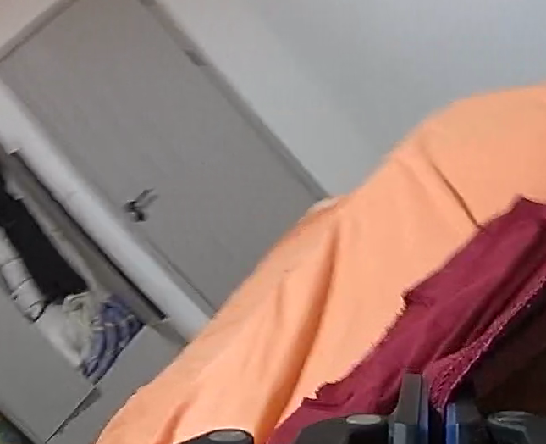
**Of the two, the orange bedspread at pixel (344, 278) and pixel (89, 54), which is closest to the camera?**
orange bedspread at pixel (344, 278)

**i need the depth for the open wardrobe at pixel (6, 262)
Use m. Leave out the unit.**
3.12

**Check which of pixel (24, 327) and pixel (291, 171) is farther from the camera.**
pixel (291, 171)

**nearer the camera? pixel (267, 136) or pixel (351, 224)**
pixel (351, 224)

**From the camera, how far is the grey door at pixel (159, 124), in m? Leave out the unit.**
3.28

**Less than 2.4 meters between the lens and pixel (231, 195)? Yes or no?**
no

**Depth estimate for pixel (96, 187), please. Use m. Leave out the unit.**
3.16

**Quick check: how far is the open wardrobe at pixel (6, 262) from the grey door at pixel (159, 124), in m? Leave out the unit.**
1.08

